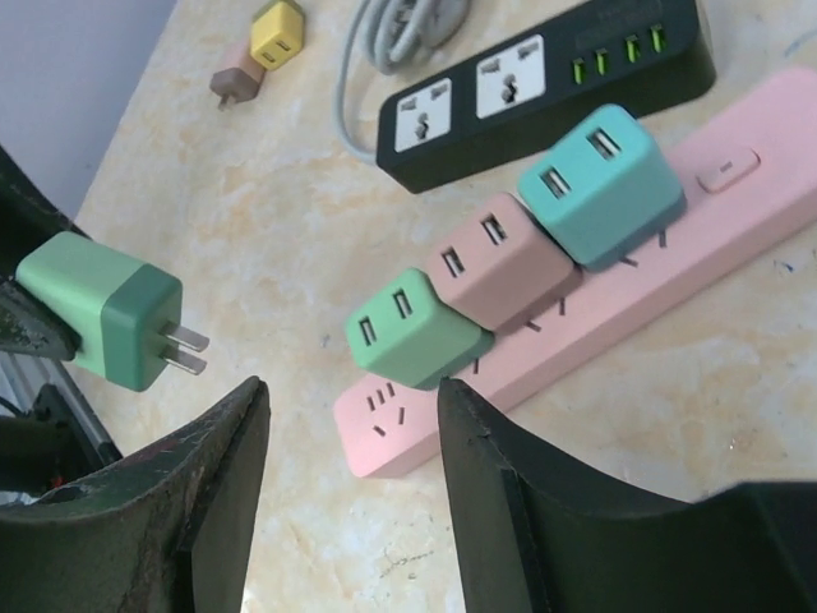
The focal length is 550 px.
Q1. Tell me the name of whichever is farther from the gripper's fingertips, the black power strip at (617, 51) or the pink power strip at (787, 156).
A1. The black power strip

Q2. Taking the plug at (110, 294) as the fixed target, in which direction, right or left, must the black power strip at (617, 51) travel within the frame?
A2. Left

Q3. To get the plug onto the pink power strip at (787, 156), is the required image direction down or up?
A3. Up

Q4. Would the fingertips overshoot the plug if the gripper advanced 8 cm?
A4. Yes

